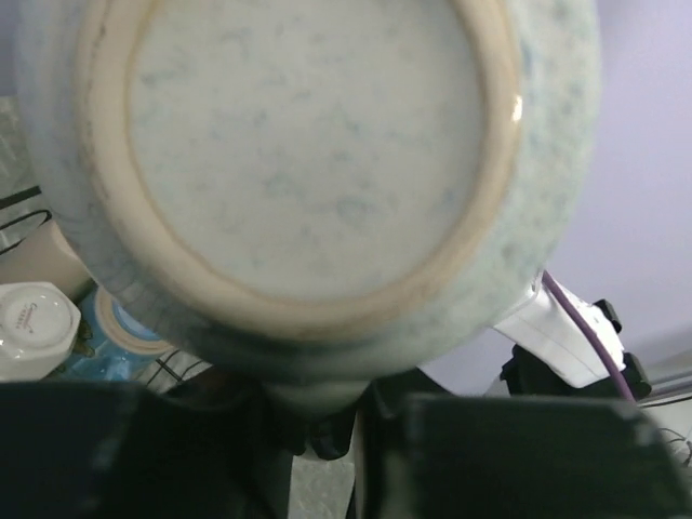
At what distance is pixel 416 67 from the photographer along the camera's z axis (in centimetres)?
5.0

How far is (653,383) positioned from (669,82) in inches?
20.74

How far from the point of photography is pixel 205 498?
0.209 ft

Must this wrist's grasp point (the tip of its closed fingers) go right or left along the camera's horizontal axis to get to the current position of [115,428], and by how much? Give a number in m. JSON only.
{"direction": "left", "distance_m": 0.018}

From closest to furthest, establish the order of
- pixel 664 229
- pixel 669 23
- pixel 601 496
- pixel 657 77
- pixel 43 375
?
pixel 601 496 < pixel 43 375 < pixel 669 23 < pixel 657 77 < pixel 664 229

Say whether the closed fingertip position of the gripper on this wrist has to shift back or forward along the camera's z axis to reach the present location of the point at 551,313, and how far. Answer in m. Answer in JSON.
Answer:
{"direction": "forward", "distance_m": 0.174}

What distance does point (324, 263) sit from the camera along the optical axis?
0.054 m

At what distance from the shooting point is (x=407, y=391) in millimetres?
76

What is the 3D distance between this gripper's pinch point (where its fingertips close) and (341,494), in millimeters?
573

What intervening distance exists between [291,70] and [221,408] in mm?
52

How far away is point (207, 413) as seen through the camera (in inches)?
2.42

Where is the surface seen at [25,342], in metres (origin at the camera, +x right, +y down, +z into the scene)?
(-0.225, 0.056, 0.294)

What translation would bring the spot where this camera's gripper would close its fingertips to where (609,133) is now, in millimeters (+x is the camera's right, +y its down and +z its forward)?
(393, -206, 464)

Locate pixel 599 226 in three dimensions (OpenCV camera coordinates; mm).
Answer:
(420, -59, 690)

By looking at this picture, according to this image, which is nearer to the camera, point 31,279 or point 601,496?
point 601,496

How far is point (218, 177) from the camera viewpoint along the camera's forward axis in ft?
0.171

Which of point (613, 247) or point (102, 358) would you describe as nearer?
point (102, 358)

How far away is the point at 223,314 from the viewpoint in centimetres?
5.5

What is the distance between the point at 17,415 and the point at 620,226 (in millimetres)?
810

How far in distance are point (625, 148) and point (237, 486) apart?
2.382 feet

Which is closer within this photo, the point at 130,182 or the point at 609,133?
the point at 130,182

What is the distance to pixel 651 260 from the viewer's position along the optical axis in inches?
27.73

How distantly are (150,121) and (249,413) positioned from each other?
5.4cm

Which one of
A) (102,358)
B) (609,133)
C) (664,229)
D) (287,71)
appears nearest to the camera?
(287,71)

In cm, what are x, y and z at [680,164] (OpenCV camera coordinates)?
(49.6, -14.4, 61.8)

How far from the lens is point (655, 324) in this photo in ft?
2.513

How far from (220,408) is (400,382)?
0.033 metres
